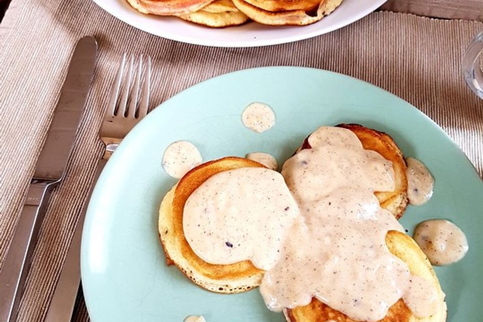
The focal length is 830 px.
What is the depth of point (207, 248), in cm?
49.6
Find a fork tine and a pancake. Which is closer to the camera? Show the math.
Fork tine: pixel (115, 88), depth ≈ 61.1 cm
Pancake: pixel (181, 245), depth ≈ 50.4 cm
Compare the depths: 50.4 < 61.1
Answer: pancake
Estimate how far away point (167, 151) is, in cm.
54.8
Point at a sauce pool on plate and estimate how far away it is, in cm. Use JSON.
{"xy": [441, 241], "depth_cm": 50.6}
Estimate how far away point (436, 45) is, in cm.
65.0
